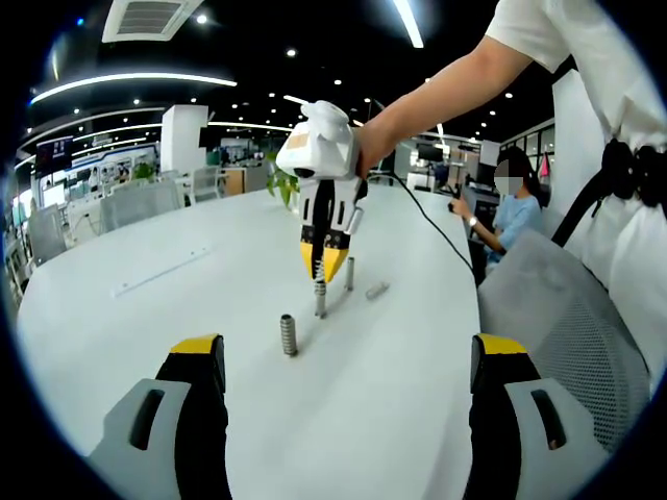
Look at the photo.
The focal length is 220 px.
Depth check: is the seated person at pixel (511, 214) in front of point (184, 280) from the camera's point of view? nope
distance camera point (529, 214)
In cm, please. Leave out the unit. 77.6
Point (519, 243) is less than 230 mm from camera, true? nope
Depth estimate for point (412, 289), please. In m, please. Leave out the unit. 0.382
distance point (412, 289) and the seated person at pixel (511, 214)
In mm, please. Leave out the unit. 963
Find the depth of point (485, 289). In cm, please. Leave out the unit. 36.5
